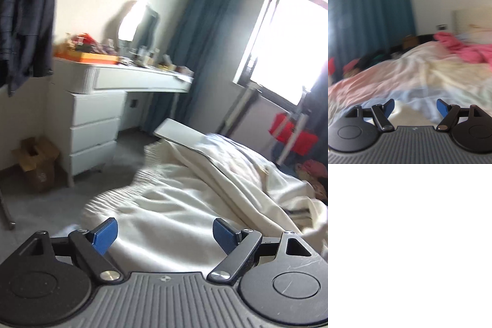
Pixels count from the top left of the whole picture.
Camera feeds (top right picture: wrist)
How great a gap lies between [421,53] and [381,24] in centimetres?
127.4

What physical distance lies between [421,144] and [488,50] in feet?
1.944

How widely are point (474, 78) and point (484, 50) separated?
281 millimetres

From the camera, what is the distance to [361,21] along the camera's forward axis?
1.155m

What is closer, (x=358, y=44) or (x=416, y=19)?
(x=358, y=44)

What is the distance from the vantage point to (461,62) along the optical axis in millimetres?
419

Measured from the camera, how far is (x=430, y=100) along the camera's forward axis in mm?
273

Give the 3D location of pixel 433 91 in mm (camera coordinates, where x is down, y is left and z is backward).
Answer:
(33, -78, -311)

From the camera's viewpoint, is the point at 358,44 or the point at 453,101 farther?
the point at 358,44

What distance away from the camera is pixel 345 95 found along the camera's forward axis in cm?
37.5

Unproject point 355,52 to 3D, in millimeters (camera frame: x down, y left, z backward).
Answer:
(-475, 901, -1299)

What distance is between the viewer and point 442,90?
12.14 inches

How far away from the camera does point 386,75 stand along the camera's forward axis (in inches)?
18.01

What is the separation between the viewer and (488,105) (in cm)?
18.6

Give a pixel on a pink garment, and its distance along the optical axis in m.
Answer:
(483,55), 0.396 m

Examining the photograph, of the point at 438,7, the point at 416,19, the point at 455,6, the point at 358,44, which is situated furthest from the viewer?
the point at 416,19

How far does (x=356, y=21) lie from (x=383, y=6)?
541 millimetres

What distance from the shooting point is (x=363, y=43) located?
1.329 m
